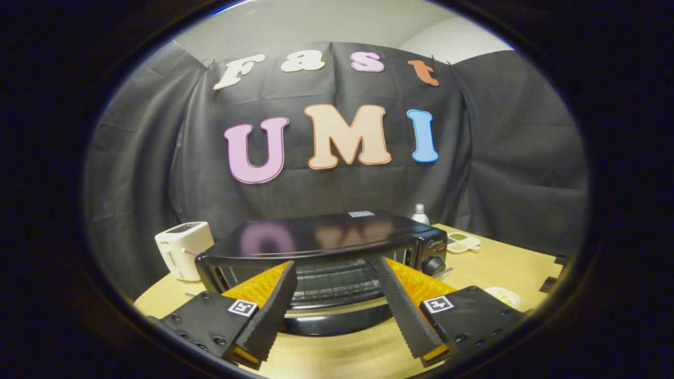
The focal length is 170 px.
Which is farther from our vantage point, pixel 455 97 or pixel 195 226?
pixel 455 97

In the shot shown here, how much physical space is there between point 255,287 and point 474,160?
1153mm

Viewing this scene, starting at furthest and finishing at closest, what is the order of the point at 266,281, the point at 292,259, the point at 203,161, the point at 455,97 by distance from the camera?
1. the point at 455,97
2. the point at 203,161
3. the point at 292,259
4. the point at 266,281

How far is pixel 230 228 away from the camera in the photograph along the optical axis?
0.652 metres

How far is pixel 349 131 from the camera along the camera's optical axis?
2.235 ft

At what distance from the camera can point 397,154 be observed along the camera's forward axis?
0.726 metres

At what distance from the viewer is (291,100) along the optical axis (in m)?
0.648

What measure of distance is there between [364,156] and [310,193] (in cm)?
28.5

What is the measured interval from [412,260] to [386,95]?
851 mm

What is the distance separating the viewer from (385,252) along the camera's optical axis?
0.183 meters

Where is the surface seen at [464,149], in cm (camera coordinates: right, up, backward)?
(71.6, 31.0, -77.8)

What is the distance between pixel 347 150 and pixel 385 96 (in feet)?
1.322

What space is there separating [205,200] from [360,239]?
0.776 m

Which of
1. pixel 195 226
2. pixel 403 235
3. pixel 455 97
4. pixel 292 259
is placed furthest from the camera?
pixel 455 97

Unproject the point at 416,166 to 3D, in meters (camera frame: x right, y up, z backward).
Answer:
(0.358, 0.164, -0.747)

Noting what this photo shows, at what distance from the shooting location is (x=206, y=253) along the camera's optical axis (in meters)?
0.149

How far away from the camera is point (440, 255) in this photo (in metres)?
0.194

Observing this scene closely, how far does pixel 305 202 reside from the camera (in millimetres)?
684

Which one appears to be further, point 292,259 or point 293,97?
point 293,97

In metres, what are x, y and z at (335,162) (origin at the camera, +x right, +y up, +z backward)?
(-0.022, 0.155, -0.684)

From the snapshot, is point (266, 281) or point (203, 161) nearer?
point (266, 281)

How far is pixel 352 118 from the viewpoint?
682 mm

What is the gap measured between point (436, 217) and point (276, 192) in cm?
78.3
